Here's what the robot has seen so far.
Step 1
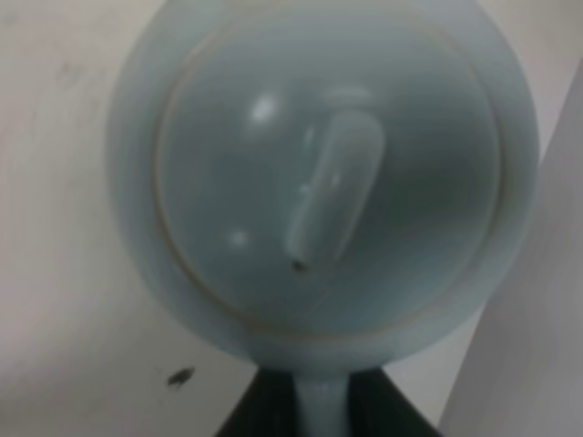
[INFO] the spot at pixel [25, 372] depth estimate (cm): 16
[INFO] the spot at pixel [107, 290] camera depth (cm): 17
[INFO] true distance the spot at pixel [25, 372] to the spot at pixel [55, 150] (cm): 7
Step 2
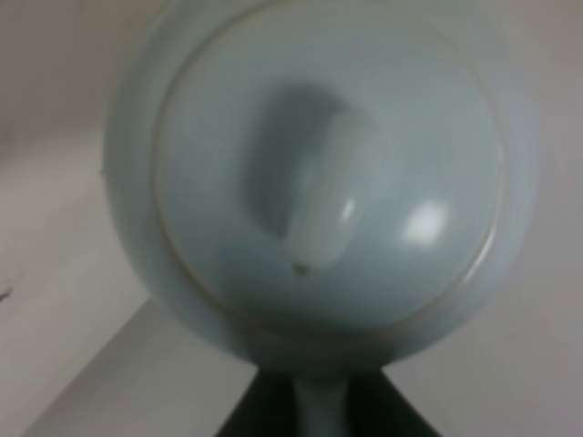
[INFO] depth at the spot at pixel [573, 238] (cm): 42
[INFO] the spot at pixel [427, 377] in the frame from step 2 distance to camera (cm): 49
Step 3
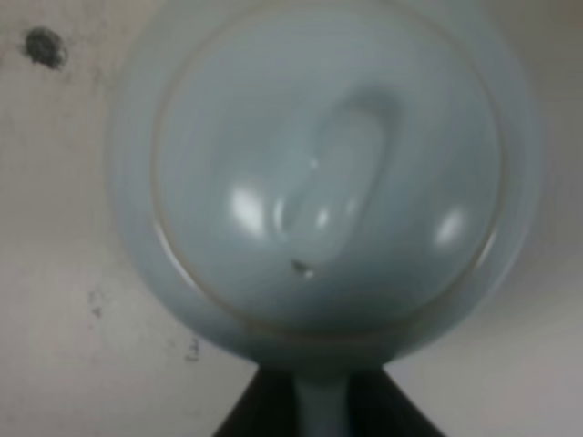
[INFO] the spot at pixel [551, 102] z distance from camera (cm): 15
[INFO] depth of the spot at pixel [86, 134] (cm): 15
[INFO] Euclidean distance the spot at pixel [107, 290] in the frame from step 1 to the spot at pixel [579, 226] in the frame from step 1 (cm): 27
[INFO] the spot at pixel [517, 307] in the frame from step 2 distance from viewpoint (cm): 46
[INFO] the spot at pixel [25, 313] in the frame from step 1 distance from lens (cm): 16
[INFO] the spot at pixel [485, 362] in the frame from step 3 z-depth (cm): 16
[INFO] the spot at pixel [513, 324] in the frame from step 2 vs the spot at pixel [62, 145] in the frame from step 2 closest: spot at pixel [62, 145] in the frame from step 2
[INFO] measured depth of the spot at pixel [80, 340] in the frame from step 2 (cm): 44
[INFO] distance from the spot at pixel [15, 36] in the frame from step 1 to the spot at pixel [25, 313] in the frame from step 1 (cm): 7
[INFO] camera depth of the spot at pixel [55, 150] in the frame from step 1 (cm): 15
